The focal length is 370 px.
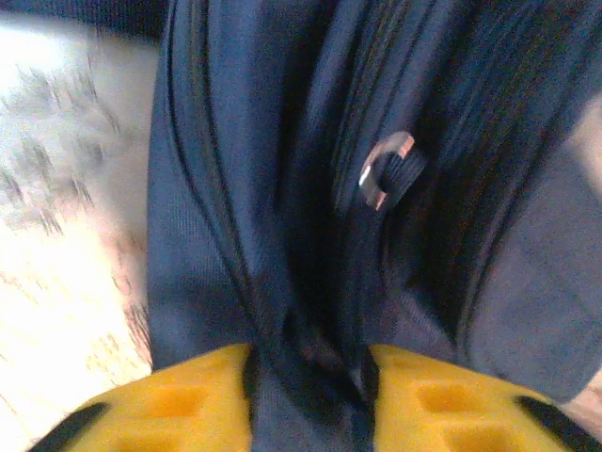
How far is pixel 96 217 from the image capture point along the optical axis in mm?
131

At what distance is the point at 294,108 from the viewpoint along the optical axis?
0.12m

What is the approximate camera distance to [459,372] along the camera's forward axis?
7.3 cm

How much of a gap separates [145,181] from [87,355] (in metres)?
0.07

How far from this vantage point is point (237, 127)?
110 millimetres

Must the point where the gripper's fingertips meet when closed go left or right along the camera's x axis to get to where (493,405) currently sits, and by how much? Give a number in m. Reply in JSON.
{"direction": "right", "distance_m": 0.031}

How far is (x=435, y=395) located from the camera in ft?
0.23

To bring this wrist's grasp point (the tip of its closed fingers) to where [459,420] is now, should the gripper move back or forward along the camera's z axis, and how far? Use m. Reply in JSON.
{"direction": "back", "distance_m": 0.035}

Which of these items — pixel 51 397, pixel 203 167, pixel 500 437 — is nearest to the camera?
pixel 500 437

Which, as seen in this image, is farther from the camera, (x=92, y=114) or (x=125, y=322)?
(x=125, y=322)

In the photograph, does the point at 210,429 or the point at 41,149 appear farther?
the point at 41,149

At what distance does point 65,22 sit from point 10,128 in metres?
0.04

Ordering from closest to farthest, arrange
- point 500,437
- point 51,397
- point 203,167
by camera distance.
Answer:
point 500,437, point 203,167, point 51,397

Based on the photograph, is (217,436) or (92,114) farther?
(92,114)

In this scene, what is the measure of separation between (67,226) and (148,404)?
0.275 feet

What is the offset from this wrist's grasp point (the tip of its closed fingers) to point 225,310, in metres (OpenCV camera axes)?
(-0.029, -0.006, 0.031)

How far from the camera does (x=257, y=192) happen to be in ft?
0.38

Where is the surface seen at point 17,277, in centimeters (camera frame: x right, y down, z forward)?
(-9.4, 1.7, 11.9)

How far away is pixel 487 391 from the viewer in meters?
0.07

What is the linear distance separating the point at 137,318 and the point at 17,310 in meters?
0.04

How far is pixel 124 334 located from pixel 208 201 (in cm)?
7.4

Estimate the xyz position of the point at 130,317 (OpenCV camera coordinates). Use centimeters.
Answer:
(-7.0, 3.7, 14.6)

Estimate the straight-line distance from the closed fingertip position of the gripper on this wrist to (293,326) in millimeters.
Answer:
35

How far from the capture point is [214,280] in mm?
123

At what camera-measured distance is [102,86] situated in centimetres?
12.4

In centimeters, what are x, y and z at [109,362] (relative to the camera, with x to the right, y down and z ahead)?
(-7.7, 5.4, 14.4)

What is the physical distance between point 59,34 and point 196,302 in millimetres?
96
